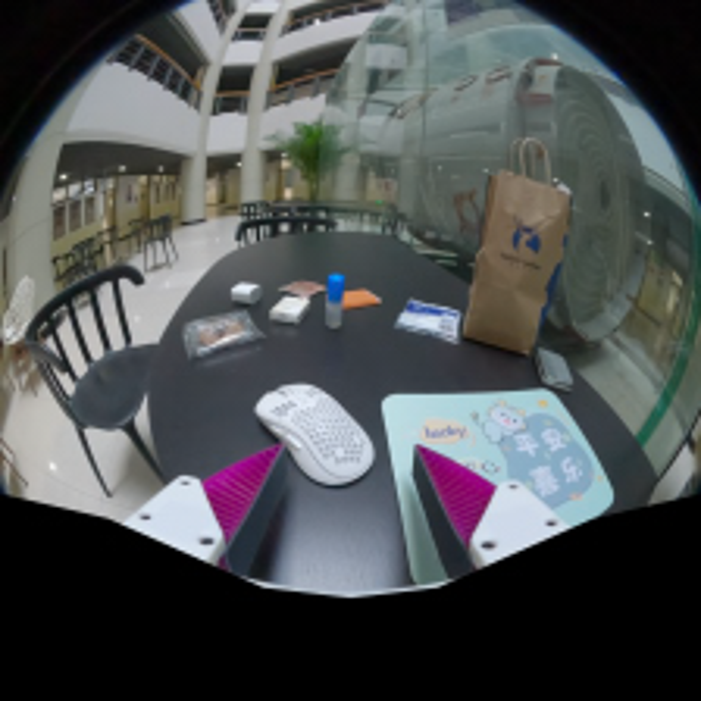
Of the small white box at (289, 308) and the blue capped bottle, the blue capped bottle is taller.
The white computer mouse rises 3 cm from the table.
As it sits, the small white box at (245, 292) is 3 cm tall.
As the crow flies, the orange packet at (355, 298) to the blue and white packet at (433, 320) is 16 cm.
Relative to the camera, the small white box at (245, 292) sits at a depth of 47 cm.
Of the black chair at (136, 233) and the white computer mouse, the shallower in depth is the white computer mouse.
